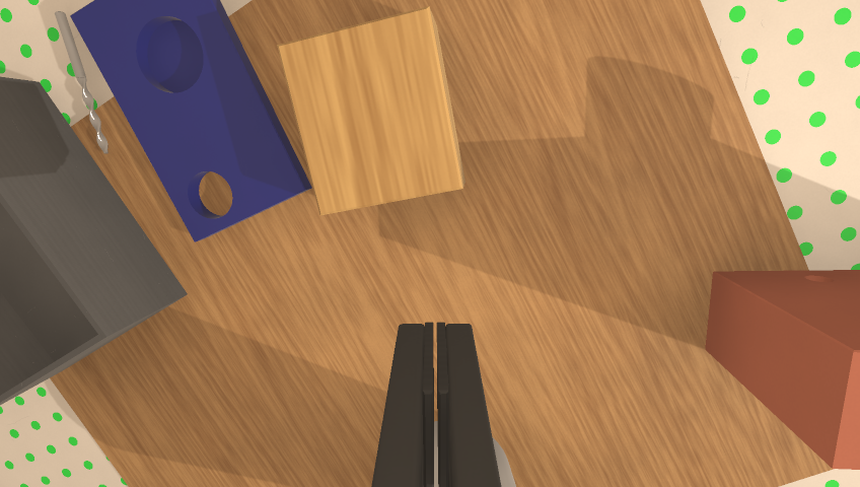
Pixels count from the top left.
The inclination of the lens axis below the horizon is 75°.
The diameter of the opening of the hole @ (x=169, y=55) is 1.3 in.
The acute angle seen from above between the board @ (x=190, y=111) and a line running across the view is 66°.
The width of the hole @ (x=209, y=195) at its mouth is 0.9 in.
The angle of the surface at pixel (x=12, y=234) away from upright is 90°.
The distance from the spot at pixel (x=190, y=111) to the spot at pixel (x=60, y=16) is 2.9 in.
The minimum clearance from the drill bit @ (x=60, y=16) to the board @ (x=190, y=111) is 0.3 in.
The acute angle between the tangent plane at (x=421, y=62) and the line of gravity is 90°.
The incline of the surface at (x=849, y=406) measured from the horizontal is 1°.
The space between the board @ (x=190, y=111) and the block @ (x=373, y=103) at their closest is 0.5 in.
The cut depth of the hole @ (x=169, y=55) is 0.3 in.
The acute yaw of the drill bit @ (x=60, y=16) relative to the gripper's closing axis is 80°.
